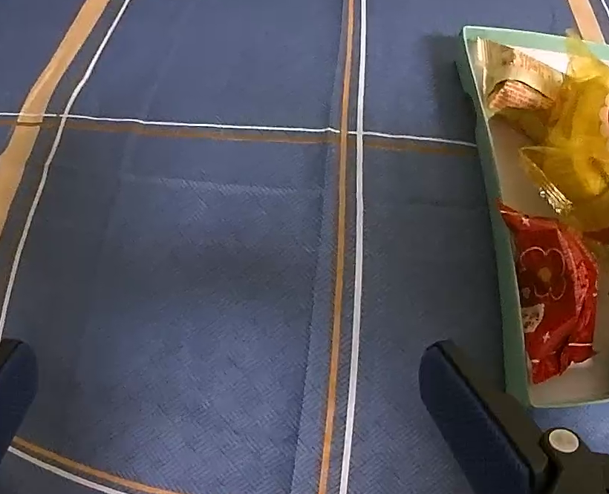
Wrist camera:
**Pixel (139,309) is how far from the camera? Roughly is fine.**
23 centimeters

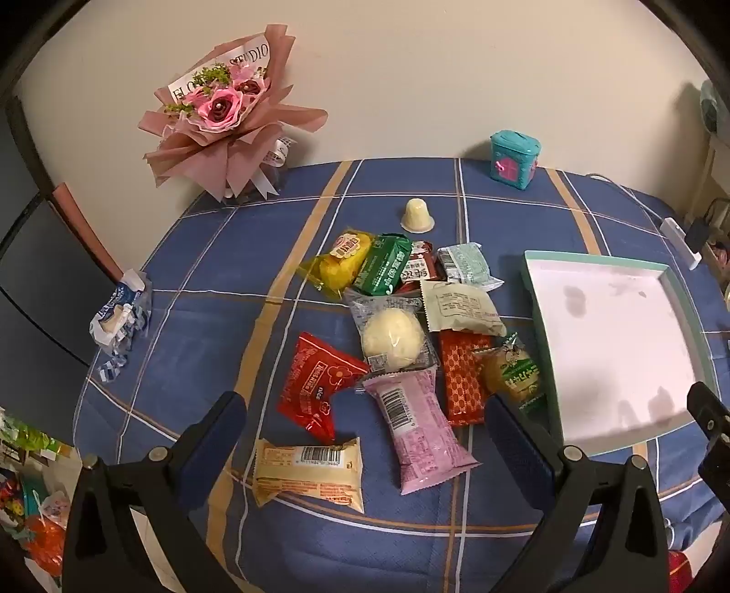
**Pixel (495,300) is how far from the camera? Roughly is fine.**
29 centimeters

